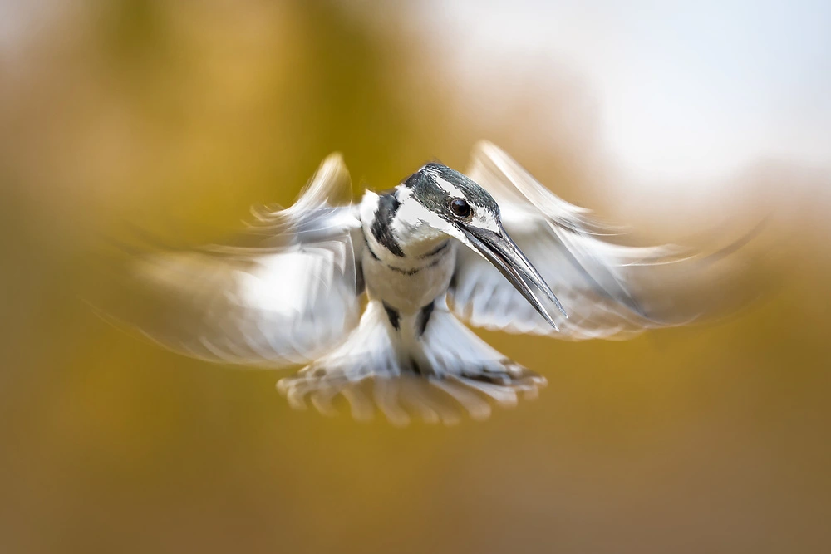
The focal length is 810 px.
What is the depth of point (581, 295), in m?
0.58
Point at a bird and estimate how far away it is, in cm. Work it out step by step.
Position in the image: (409, 290)
Endpoints: (110, 315), (712, 265)
Size in pixels = √((712 - 110)² + (315 - 265)²) = 604 px
True size ≈ 40.0 cm
Depth = focal length × true size / size in pixels = 810 × 40.0 / 604 = 53.6 cm
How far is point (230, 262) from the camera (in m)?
0.48
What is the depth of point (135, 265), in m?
0.49
